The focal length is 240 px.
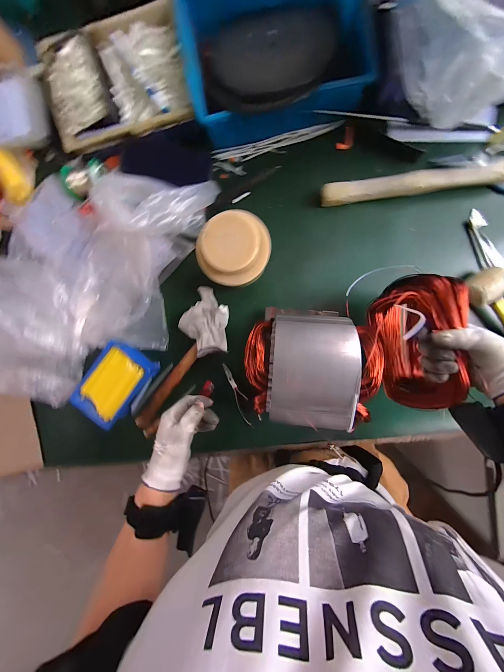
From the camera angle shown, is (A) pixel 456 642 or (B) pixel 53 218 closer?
(A) pixel 456 642

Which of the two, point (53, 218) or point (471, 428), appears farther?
point (53, 218)

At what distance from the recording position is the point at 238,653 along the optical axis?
0.464 ft

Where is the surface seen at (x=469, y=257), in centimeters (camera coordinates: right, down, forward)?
(40.5, -14.6, 45.5)

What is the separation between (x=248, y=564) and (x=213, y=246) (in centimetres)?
35.1

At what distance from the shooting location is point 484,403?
12.20 inches

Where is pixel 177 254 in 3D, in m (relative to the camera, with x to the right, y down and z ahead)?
(-0.147, -0.161, 0.481)

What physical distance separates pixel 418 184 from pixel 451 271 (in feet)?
0.552

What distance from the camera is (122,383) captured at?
0.466 meters

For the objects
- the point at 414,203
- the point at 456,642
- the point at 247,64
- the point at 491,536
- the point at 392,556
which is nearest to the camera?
the point at 456,642

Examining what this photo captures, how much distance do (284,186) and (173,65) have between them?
0.290 metres

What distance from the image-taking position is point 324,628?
150mm

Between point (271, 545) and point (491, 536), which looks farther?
point (491, 536)

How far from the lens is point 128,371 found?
18.30 inches

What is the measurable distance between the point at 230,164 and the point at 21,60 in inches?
20.51

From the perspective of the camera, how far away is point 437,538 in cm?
18.2

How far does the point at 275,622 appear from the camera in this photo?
5.97 inches

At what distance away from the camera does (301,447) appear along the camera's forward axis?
1.626ft

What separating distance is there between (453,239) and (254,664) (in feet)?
1.986

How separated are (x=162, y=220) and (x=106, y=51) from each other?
32.9 cm

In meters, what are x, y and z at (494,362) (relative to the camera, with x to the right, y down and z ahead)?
(0.289, 0.032, 0.292)

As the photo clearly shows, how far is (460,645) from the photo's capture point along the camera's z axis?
0.133 m

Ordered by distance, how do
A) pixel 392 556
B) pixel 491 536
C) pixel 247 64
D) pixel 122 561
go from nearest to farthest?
1. pixel 392 556
2. pixel 122 561
3. pixel 247 64
4. pixel 491 536
